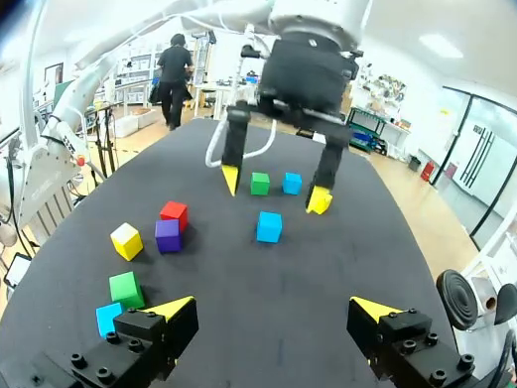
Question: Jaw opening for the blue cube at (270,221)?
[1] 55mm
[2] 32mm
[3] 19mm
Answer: 2

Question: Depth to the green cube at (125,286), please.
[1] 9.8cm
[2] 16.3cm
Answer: 2

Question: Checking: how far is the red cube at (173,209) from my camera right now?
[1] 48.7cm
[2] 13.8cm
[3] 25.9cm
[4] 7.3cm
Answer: 3

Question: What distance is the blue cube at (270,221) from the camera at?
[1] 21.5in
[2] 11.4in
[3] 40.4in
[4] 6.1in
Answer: 2

